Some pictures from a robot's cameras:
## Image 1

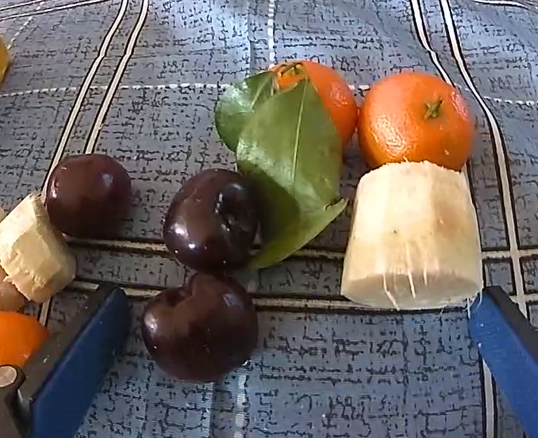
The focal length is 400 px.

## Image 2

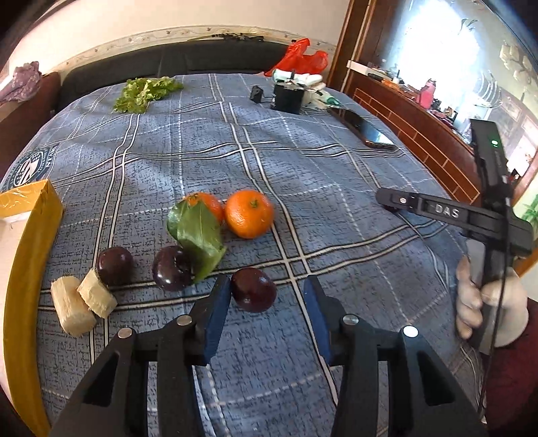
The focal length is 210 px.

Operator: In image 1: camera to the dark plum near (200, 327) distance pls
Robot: 0.092 m
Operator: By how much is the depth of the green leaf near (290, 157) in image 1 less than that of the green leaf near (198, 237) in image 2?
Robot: 0.021 m
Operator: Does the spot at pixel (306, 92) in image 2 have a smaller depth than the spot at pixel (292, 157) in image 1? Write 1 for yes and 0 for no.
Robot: 0
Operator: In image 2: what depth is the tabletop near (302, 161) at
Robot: 0.230 m
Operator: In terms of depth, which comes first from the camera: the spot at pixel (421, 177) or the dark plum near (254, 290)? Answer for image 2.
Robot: The dark plum near (254, 290)
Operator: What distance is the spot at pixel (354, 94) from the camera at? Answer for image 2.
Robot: 1.051 m
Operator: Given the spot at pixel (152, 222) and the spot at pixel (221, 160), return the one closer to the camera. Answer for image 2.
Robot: The spot at pixel (152, 222)
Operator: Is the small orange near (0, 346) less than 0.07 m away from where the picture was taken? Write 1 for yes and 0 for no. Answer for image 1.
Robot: 0
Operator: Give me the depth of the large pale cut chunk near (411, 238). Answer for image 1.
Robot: 0.086 m
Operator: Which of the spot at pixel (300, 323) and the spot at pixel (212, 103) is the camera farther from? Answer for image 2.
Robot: The spot at pixel (212, 103)
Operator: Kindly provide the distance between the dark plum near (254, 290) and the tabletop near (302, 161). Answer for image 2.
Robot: 0.169 m
